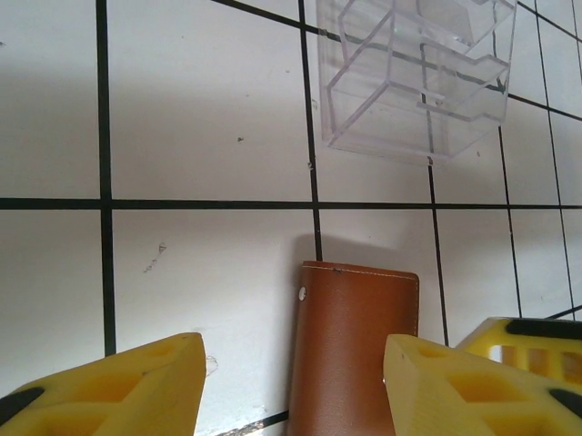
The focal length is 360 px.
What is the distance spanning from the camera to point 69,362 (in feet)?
0.413

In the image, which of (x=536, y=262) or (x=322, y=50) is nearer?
(x=322, y=50)

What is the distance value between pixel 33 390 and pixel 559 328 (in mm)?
163

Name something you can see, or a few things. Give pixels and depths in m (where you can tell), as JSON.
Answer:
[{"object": "card holder", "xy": [359, 345], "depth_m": 0.170}, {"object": "clear plastic box-like stand", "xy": [414, 74]}]

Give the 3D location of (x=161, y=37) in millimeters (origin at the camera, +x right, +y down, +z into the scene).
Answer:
(-56, -79, 155)

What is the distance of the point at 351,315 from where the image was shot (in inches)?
6.65

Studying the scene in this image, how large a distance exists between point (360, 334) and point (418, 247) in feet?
0.284

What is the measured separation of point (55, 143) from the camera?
0.130 m

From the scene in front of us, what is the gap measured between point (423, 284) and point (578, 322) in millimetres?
101

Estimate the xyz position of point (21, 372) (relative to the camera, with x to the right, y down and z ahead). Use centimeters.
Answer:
(-8.9, 5.1, 11.9)

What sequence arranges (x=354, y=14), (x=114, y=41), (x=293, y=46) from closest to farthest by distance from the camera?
(x=114, y=41)
(x=293, y=46)
(x=354, y=14)

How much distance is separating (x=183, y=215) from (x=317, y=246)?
72 millimetres

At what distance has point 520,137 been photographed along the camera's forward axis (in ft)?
1.052

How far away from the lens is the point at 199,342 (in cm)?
8.8

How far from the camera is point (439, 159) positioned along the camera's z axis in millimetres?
249

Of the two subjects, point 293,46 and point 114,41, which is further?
point 293,46

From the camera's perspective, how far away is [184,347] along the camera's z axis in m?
0.080

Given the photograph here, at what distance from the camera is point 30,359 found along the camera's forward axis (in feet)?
0.395
